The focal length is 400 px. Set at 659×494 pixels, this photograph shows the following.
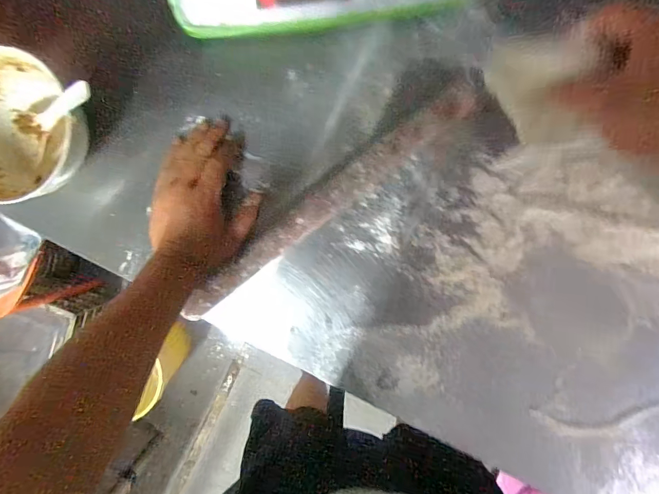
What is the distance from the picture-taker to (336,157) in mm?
456

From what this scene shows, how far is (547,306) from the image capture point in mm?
473

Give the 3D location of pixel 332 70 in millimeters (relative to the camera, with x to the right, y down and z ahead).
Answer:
(1, -192, 439)

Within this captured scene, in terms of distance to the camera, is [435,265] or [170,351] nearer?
[435,265]

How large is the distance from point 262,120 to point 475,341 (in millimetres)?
349

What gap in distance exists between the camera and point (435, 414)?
0.48m

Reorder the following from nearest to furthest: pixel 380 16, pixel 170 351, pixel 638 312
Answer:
pixel 380 16
pixel 638 312
pixel 170 351

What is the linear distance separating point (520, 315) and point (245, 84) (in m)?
0.40

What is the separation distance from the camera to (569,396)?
1.578ft

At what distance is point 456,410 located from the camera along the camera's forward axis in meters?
0.48

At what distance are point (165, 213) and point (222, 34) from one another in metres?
0.20

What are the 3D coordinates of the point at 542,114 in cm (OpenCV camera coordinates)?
(16.4, -10.3, 33.2)

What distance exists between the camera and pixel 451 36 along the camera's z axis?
0.43 meters

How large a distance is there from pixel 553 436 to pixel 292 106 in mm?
476

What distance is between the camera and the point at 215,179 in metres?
0.43

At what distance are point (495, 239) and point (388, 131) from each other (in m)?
0.17

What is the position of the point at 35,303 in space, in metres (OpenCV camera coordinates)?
(-0.831, 0.159, 1.049)

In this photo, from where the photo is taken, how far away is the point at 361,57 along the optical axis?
434 millimetres

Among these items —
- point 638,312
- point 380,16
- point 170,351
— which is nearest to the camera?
point 380,16

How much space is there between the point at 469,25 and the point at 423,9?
0.164 ft

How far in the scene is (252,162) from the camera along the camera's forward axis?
0.45 metres

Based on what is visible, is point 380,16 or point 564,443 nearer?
point 380,16

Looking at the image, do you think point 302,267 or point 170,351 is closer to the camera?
point 302,267
